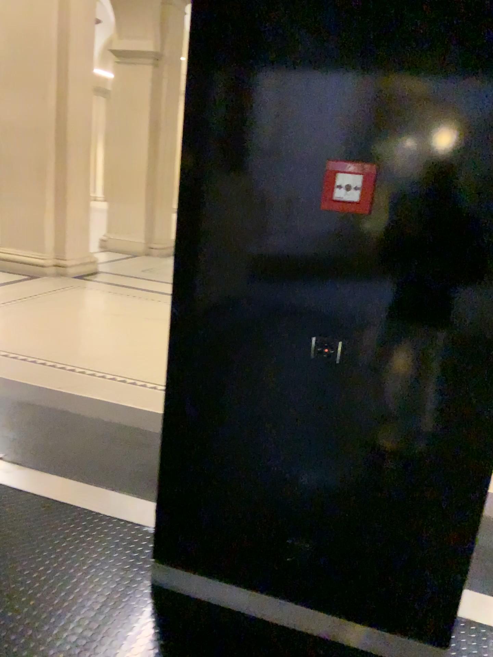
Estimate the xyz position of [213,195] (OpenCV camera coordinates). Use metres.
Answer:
(-0.10, -0.37, 1.62)

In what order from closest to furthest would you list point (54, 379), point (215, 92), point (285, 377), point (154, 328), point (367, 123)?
point (367, 123), point (215, 92), point (285, 377), point (54, 379), point (154, 328)

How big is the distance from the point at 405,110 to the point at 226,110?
1.62 ft

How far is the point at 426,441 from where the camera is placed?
1588 millimetres

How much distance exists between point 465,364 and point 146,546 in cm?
142

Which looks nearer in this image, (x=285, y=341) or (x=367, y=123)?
(x=367, y=123)

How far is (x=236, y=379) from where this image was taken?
1.73m

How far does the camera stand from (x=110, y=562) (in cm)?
206

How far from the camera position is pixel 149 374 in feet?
12.7

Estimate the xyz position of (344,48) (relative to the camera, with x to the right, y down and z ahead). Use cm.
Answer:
(26, -71, 143)

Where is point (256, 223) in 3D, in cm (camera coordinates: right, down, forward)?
(3, -29, 160)

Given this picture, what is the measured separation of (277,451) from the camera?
5.72 feet

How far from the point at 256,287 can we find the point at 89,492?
54.1 inches

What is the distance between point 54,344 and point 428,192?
3.52 metres

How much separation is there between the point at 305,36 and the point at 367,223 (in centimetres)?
52

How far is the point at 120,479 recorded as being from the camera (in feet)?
8.41

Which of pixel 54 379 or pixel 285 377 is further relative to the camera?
pixel 54 379

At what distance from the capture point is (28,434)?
2910mm

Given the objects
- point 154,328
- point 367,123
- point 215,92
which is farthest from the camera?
point 154,328

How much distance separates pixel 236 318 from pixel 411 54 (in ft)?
2.82

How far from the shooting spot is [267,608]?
1877 mm

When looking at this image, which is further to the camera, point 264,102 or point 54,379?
point 54,379

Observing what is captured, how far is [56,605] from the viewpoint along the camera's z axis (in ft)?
6.05
